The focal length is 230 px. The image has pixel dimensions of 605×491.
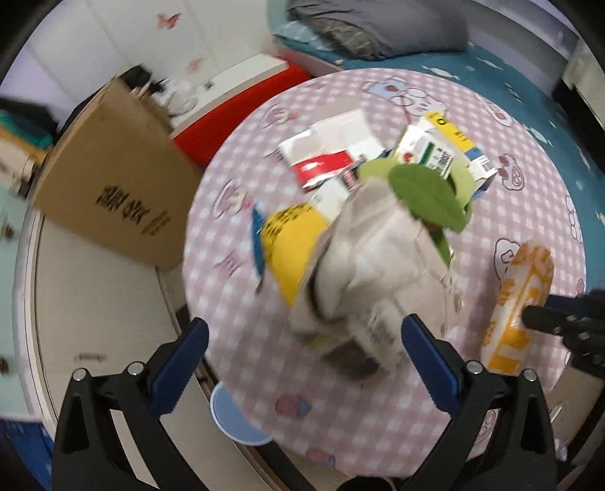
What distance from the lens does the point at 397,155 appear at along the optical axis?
15.4 centimetres

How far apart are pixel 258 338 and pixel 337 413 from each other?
102 millimetres

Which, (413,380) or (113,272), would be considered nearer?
(413,380)

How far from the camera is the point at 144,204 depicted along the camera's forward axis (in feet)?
2.269

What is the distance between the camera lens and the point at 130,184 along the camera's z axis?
59.0 centimetres

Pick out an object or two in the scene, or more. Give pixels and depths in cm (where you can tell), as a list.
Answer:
- newspaper box (363, 272): 12.3 cm
- wrapper (518, 302)
- cardboard box (110, 178): 51.3 cm

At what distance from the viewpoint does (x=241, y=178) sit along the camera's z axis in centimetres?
26.6

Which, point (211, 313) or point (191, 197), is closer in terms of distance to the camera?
point (211, 313)

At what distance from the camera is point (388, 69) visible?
0.293m

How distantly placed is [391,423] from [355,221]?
180 millimetres

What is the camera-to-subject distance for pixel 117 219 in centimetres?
64.6

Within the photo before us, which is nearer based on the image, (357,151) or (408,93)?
(357,151)

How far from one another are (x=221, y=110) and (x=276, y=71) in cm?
34.1

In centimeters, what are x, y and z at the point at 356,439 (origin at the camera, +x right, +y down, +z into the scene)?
(4.7, 17.0, 15.8)

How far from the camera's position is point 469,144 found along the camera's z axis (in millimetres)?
168

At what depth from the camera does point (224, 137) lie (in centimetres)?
104.4

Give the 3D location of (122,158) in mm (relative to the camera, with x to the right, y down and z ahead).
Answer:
(-548, -286, 497)

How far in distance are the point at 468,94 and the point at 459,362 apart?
42.2 centimetres
